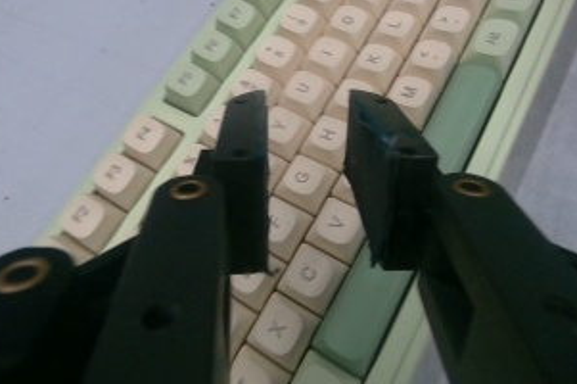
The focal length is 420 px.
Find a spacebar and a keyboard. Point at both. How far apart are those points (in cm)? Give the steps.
Spacebar: pixel (361, 313), depth ≈ 12.5 cm
Keyboard: pixel (411, 12), depth ≈ 17.4 cm
Gap across the image ≈ 11.2 cm
Depth gap = 17.4 - 12.5 = 4.9 cm
Distance = √(gap across the image² + depth gap²) = √(11.2² + 4.9²) = 12.2 cm
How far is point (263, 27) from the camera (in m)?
0.187
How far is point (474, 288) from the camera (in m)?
0.062
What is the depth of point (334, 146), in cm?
15.1
